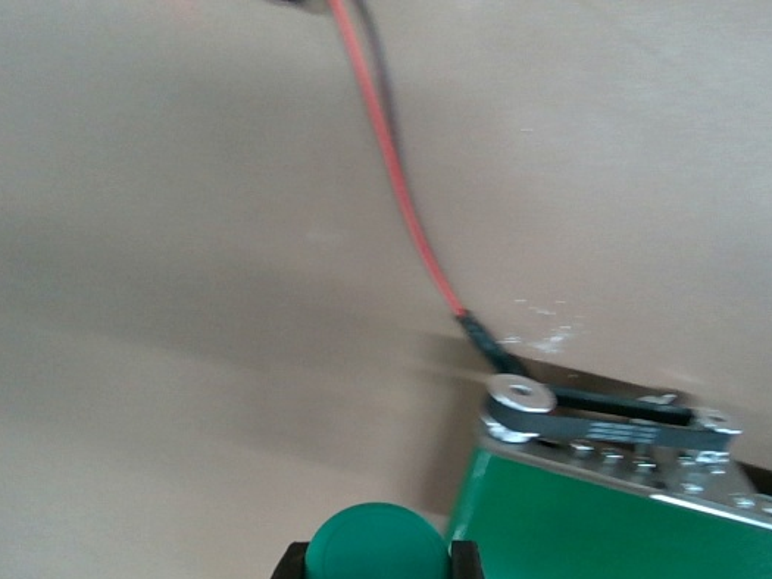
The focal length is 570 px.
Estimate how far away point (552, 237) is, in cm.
27.2
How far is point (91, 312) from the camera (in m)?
0.314
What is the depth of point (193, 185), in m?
0.278
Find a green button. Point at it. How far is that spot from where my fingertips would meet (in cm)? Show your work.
Where the fingertips would meet: at (383, 574), depth ≈ 16.4 cm
Green button: at (377, 559), depth ≈ 14.1 cm
Forward = object depth - fingertip depth = 14.1 - 16.4 = -2.3 cm
Right of the fingertips ≈ 0.0 cm
Down from the fingertips ≈ -1.3 cm
Total distance = sqrt(forward^2 + right^2 + down^2) = sqrt((-2.3)^2 + 0.0^2 + (-1.3)^2) = 2.6 cm
